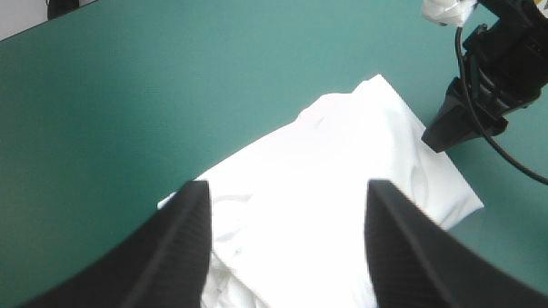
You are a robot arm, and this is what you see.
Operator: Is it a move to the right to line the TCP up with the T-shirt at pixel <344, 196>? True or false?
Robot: True
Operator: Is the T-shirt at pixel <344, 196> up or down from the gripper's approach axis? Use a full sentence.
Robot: For pointing at the T-shirt at pixel <344, 196>, the required vertical shift in the end effector's frame is down.
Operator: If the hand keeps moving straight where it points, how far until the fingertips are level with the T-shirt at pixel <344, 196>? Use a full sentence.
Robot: Along the tool axis, the T-shirt at pixel <344, 196> sits beyond the tool tip by 281 mm.
